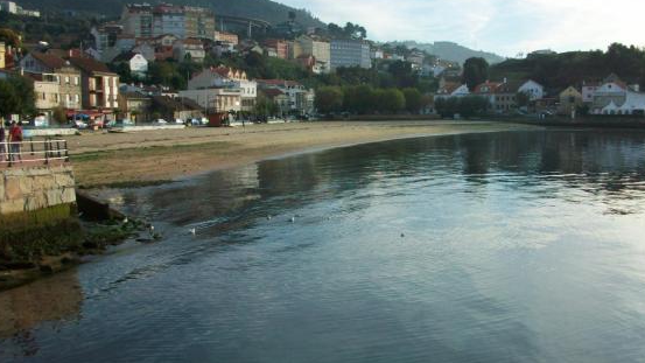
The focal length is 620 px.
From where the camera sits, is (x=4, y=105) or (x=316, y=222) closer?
(x=316, y=222)

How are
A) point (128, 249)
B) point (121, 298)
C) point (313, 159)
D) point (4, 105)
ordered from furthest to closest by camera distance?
point (4, 105) → point (313, 159) → point (128, 249) → point (121, 298)

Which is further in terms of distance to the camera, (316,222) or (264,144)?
(264,144)

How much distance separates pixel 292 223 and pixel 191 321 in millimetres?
9080

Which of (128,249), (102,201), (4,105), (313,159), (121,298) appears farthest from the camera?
(4,105)

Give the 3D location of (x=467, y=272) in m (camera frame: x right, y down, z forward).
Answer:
(3.47, 2.18, 14.86)

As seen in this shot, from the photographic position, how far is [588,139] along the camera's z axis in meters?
73.4

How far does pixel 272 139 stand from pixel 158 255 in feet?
154

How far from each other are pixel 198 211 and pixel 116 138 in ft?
122

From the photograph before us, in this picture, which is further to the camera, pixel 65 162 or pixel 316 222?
pixel 316 222

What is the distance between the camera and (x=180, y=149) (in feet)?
155

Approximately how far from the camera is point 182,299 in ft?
42.7

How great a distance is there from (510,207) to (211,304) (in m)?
15.0

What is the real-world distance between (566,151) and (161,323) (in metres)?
50.1

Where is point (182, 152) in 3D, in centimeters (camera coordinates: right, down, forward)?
(-1014, -212, 4548)

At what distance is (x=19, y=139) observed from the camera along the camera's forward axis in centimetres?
2015

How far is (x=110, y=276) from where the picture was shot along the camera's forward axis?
575 inches

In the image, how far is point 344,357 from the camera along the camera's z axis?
33.2ft

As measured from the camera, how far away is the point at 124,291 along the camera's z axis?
1359cm

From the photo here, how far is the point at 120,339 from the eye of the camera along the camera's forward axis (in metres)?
10.9

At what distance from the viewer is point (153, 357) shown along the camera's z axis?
1023 cm

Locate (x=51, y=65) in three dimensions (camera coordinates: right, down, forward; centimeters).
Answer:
(-3180, -1359, 7407)

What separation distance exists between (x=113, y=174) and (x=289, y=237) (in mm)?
15994
